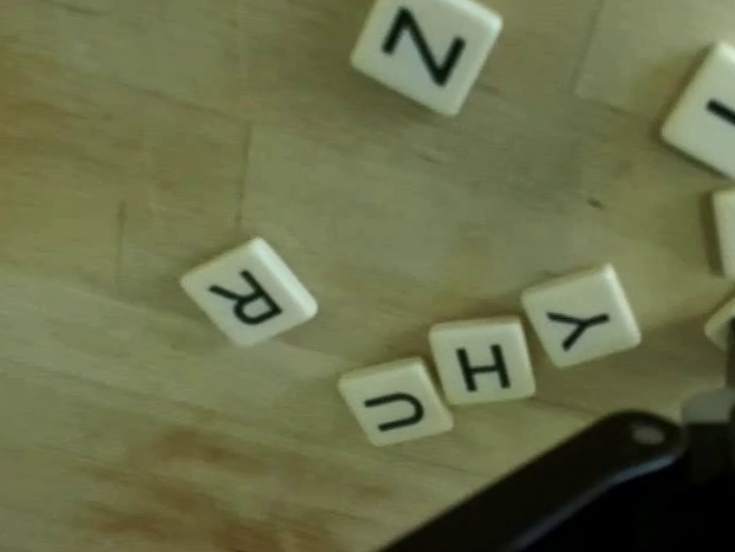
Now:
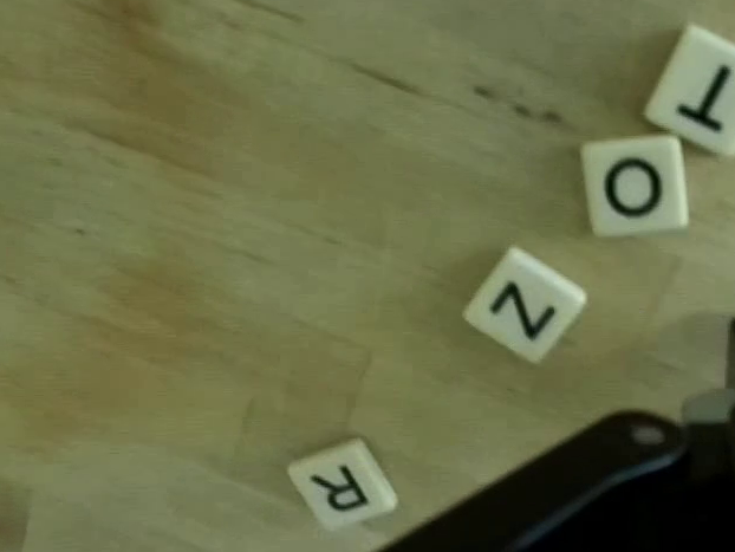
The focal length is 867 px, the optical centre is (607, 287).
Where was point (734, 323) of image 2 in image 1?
on the gripper
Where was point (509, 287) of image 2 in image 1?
[402, 17]
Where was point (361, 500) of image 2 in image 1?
[273, 310]
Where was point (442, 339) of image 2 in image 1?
[331, 98]
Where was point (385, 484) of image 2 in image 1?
[299, 288]
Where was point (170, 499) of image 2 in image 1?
[55, 331]
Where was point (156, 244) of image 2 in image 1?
out of view
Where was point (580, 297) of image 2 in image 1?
[495, 23]
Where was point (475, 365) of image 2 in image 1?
[380, 130]
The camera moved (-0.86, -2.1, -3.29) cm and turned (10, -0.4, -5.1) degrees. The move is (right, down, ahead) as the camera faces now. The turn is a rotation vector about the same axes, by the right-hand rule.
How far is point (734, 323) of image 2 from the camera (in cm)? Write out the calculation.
Match in image 1: it moves with the camera, so can't triangulate
Depth ~ 16.4 cm
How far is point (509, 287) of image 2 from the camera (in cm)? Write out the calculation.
Match in image 1: (402, 17)
Lens distortion: small
Without the rotation = (402, 17) rotated by (-10, 0.4, 5.1) degrees = (433, 160)
Disparity in y = 160 - 287 = -127 px
Pixels from centre = 160 - 287 = -127 px
Depth = (focal length * move down - pixels from centre * move ahead) / disparity = (867 * (-2.1) - (-127) * (-3.29)) / (-127) = (-1820.7 - 417.83) / (-127) = -2238.53 / (-127) = 17.6 cm
